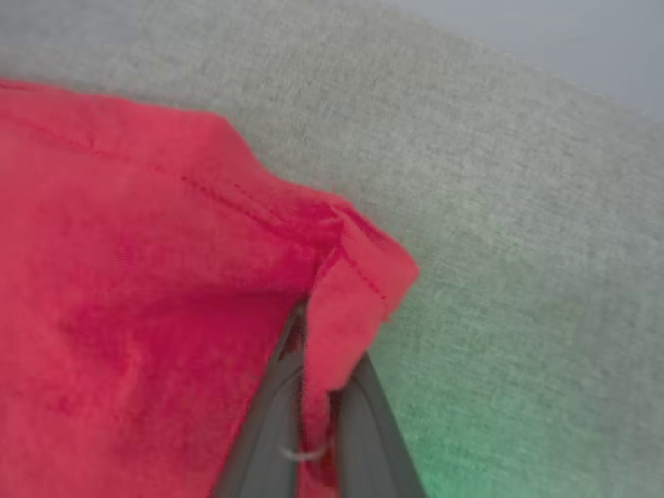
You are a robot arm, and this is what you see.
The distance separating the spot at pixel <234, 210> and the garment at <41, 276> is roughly 6.5 centimetres.
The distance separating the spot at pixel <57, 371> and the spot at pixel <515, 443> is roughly 14.3 centimetres.
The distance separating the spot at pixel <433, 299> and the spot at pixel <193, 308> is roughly 7.7 centimetres.
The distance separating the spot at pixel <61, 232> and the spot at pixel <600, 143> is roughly 19.8 centimetres.
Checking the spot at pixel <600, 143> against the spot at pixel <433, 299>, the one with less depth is the spot at pixel <433, 299>.
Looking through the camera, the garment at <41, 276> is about 10.2 centimetres away.
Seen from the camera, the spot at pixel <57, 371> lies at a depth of 9.6 centimetres.
